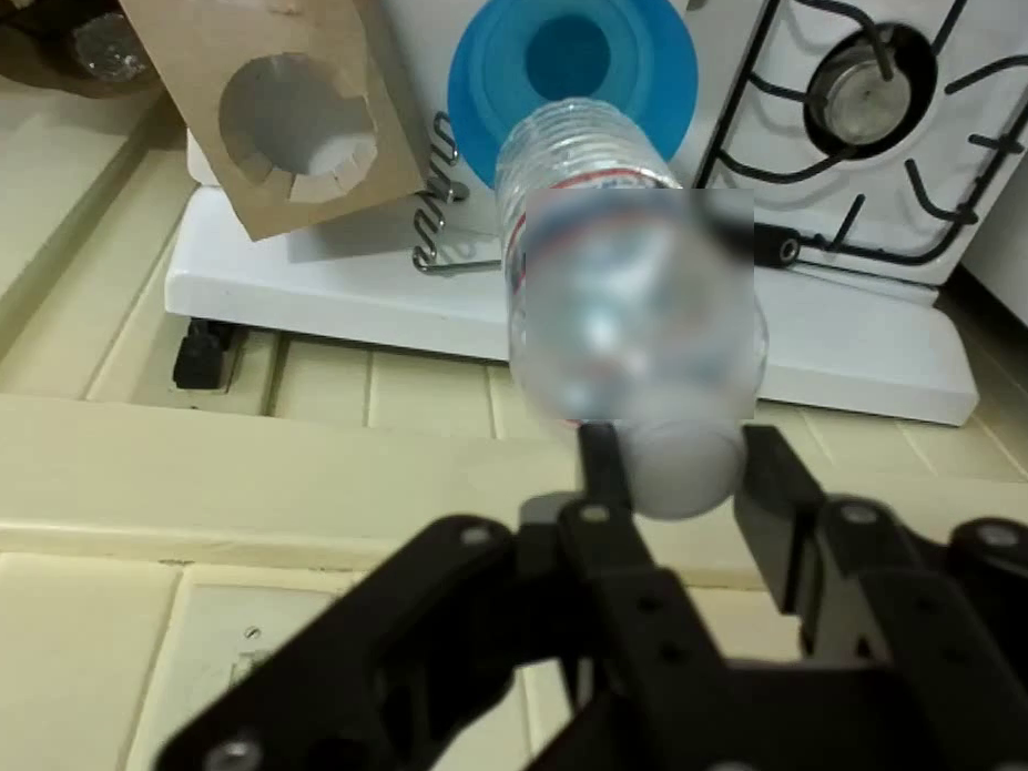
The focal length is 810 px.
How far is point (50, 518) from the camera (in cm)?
38.7
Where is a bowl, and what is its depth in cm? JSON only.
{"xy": [490, 89], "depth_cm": 40.9}
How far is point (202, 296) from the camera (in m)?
0.510
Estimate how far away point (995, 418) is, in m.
0.685
